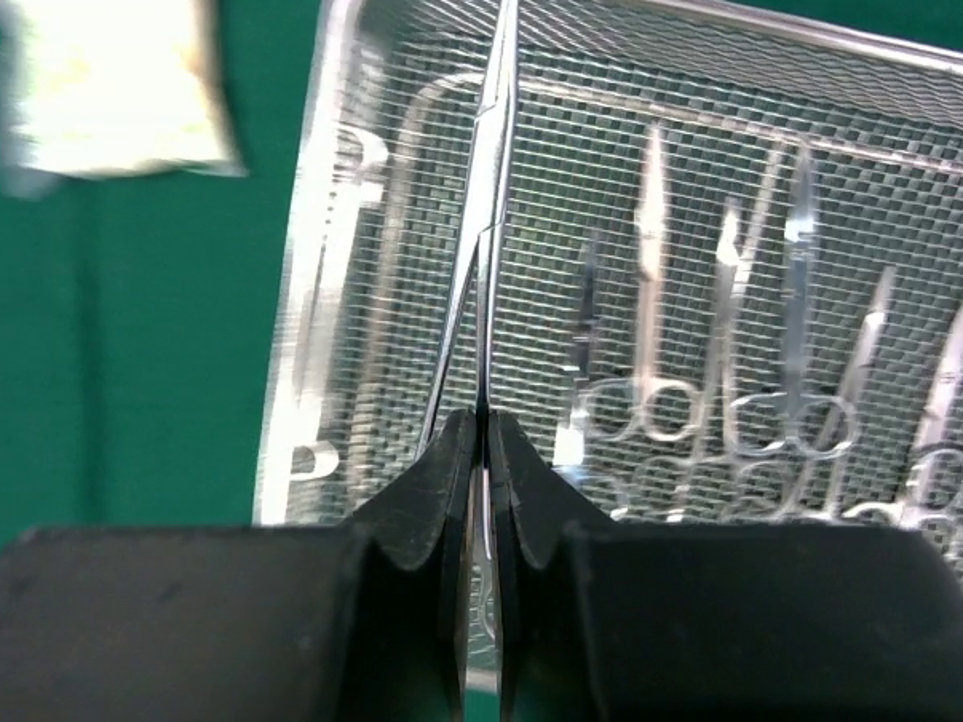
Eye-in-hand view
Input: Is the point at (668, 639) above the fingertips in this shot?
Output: No.
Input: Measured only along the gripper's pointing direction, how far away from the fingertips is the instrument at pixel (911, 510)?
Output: 39 millimetres.
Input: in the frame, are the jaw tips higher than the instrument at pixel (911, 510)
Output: Yes.
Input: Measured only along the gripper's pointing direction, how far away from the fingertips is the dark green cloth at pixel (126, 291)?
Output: 113 millimetres.
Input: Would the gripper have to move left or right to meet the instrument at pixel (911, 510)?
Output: Right.
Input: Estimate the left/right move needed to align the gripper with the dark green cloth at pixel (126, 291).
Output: Left by 157 millimetres.
